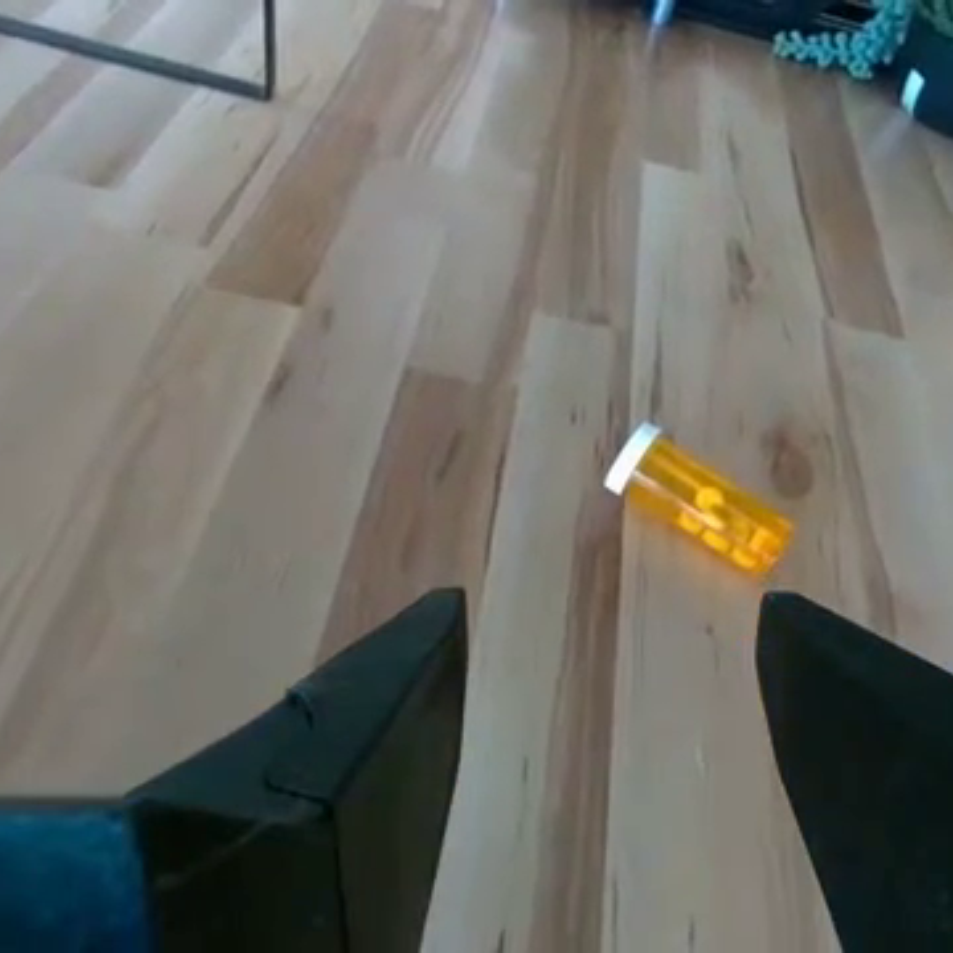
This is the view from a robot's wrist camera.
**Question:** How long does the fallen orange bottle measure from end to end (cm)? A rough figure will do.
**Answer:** 7

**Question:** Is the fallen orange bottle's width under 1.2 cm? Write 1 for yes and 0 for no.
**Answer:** 0

